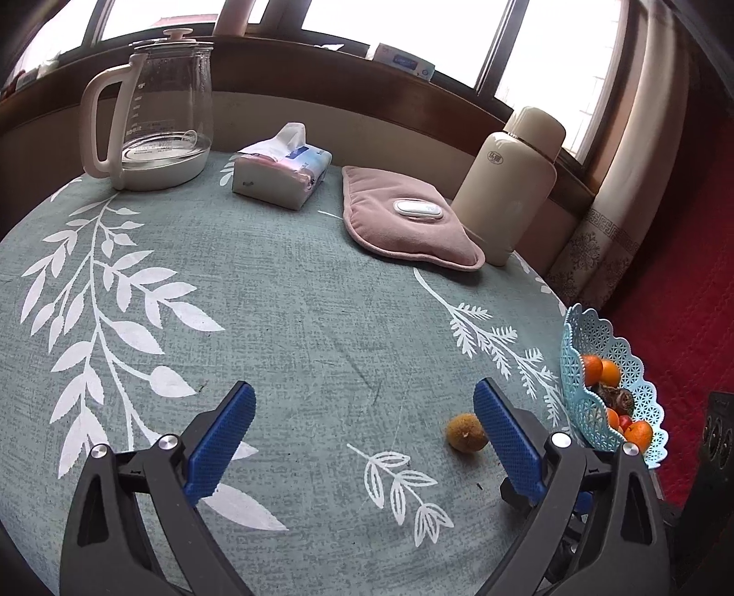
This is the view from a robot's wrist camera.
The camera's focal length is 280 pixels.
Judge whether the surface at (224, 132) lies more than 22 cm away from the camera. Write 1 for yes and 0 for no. 1
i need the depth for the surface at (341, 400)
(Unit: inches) 6.3 in
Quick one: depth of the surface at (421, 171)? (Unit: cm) 56.5 cm
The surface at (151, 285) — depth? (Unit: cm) 16.2 cm
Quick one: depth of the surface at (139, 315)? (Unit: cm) 14.2 cm
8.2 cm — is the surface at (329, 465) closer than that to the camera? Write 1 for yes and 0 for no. 0
